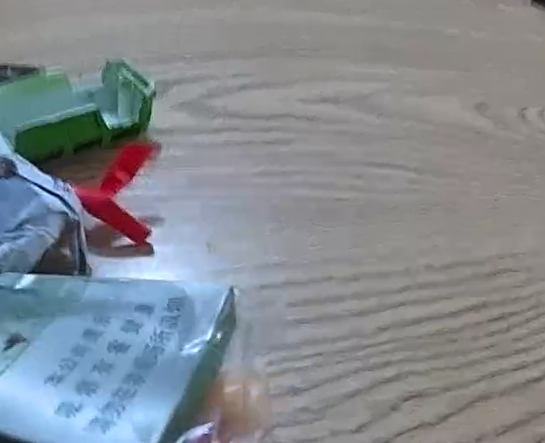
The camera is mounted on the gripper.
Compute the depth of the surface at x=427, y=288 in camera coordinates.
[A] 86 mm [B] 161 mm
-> B
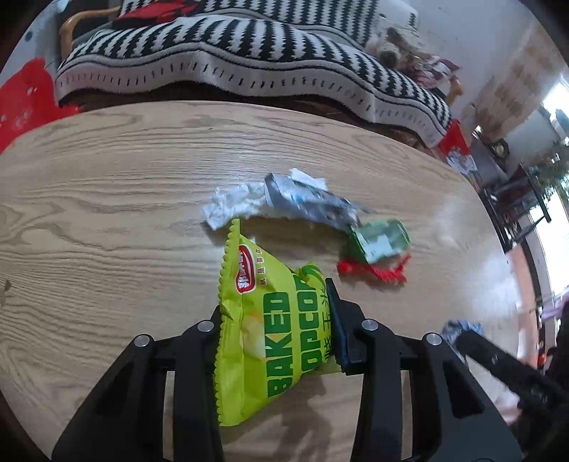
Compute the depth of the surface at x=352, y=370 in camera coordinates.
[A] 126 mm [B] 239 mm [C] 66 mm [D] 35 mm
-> C
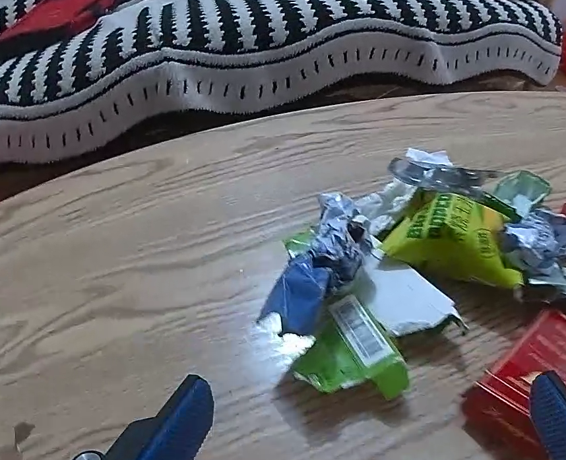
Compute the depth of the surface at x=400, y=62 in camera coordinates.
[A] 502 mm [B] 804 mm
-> B
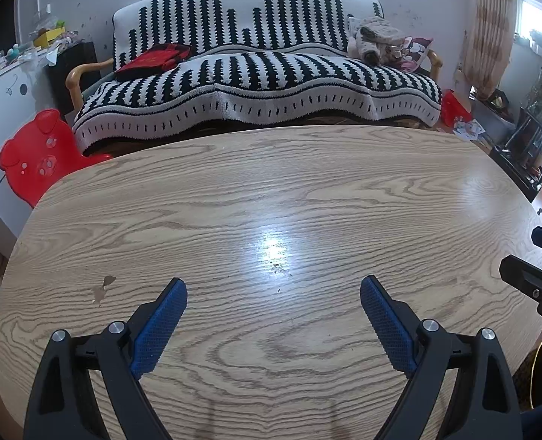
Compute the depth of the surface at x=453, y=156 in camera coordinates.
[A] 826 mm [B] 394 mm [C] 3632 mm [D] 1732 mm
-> B
